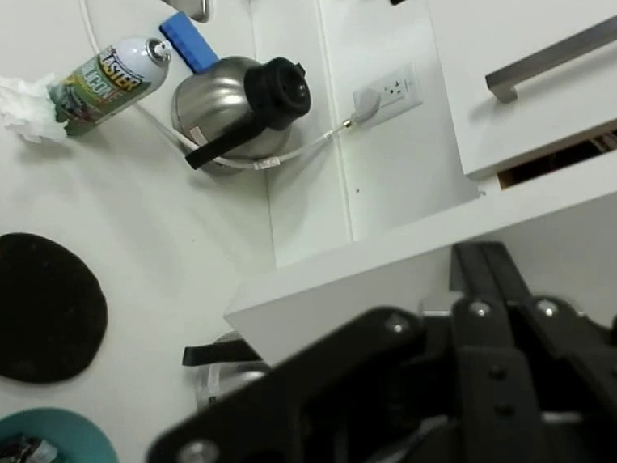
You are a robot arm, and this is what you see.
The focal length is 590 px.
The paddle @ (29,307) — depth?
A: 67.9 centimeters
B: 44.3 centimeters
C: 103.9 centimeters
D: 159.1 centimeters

A

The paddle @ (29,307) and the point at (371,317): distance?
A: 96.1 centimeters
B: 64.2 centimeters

B

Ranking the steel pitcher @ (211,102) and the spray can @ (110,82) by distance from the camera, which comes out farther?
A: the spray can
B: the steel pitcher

B

